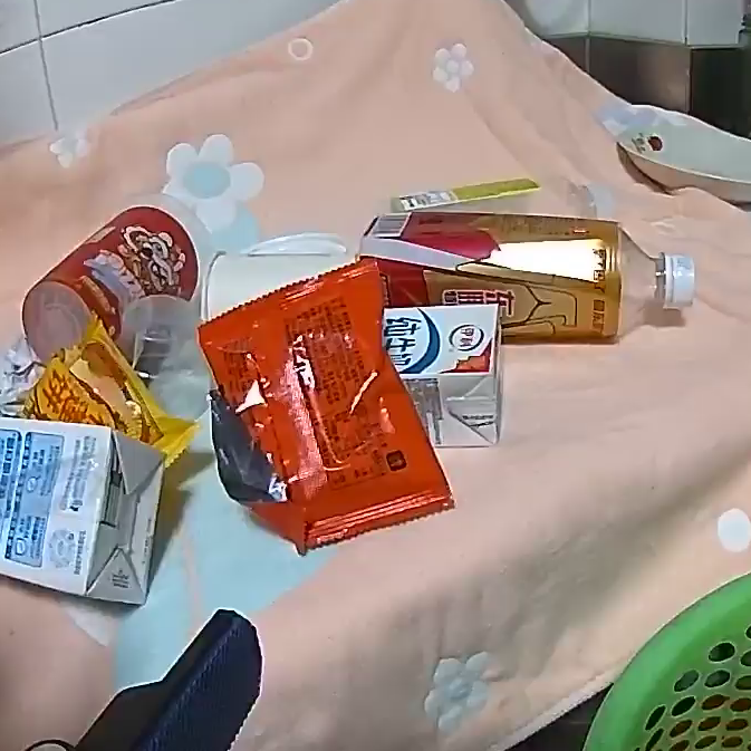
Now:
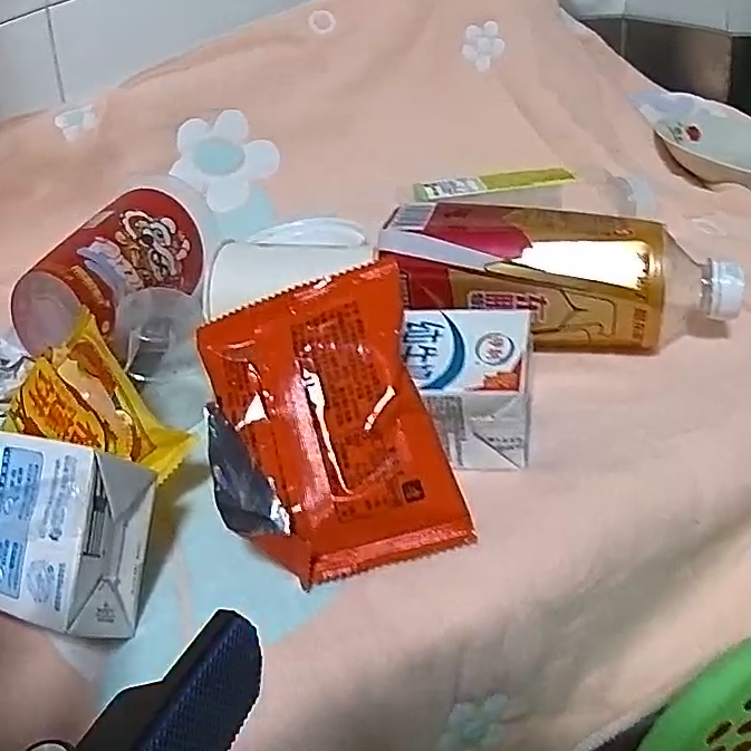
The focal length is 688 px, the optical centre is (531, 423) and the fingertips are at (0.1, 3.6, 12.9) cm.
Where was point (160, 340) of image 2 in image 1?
[162, 342]
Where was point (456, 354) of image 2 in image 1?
[432, 343]
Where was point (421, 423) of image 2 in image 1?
[402, 402]
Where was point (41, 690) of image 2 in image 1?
[59, 657]
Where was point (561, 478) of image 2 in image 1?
[530, 450]
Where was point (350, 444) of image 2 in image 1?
[340, 420]
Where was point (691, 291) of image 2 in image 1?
[646, 284]
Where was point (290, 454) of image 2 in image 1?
[286, 432]
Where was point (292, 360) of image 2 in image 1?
[286, 350]
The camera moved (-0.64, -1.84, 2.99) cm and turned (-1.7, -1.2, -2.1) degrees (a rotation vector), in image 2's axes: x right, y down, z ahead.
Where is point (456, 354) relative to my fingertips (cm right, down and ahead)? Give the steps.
In image 1: (432, 343)
Lens distortion: small
Corrected for the turn = (432, 343) rotated by (1.7, 1.2, 2.1) degrees = (450, 319)
Disparity in y = 319 - 354 = -35 px
Pixels from centre = 319 - 423 = -104 px
Depth = (focal length × move down - pixels from centre × move ahead) / disparity = (688 × (-1.84) - (-104) × 2.99) / (-35) = (-1265.92 - (-310.96)) / (-35) = -954.96 / (-35) = 27.3 cm
Right of the camera = (x - centre x) × depth / focal length = (456 - 531) × 27.3 / 688 = -3.0 cm
Down from the camera = (y - centre y) × depth / focal length = (354 - 423) × 27.3 / 688 = -2.7 cm
Offset = (right, down, depth) - fingertips = (-3.0, -2.7, 27.3) - (0.1, 3.6, 12.9) = (-3.1, -6.3, 14.4) cm
Between the fingers? no
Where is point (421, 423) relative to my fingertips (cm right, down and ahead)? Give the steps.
In image 1: (402, 402)
Lens distortion: small
Corrected for the turn = (402, 402) rotated by (1.7, 1.2, 2.1) degrees = (418, 377)
Disparity in y = 377 - 423 = -46 px
Pixels from centre = 377 - 423 = -46 px
Depth = (focal length × move down - pixels from centre × move ahead) / disparity = (688 × (-1.84) - (-46) × 2.99) / (-46) = (-1265.92 - (-137.54)) / (-46) = -1128.38 / (-46) = 24.5 cm
Right of the camera = (x - centre x) × depth / focal length = (421 - 531) × 24.5 / 688 = -3.9 cm
Down from the camera = (y - centre y) × depth / focal length = (423 - 423) × 24.5 / 688 = 0.0 cm
Offset = (right, down, depth) - fingertips = (-3.9, 0.0, 24.5) - (0.1, 3.6, 12.9) = (-4.0, -3.6, 11.6) cm
Between the fingers? no
